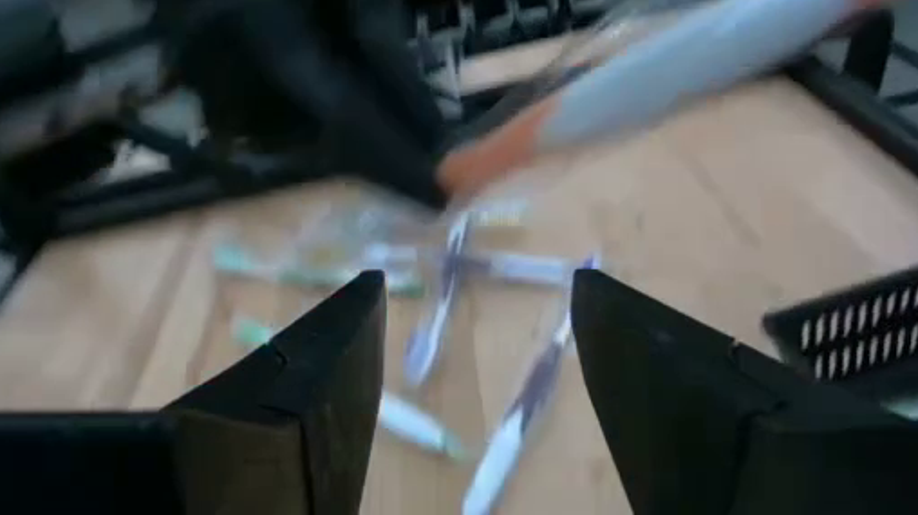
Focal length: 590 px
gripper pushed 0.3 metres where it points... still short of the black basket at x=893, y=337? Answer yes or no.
No
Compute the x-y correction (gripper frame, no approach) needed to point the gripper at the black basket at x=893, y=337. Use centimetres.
It's 21.3 centimetres right and 10.4 centimetres down.
